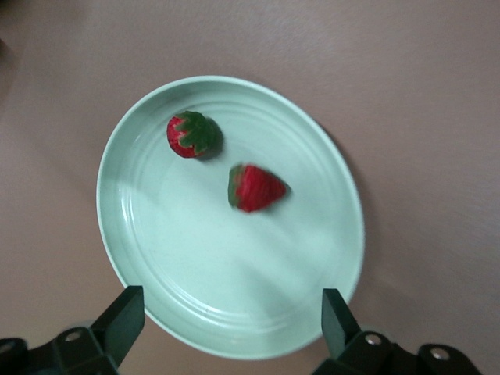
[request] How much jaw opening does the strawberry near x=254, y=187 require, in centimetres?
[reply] 2.7
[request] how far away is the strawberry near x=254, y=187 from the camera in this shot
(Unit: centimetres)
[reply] 18.5
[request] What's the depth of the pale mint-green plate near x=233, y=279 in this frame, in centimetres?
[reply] 23.5
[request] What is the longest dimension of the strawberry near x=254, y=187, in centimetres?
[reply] 3.9
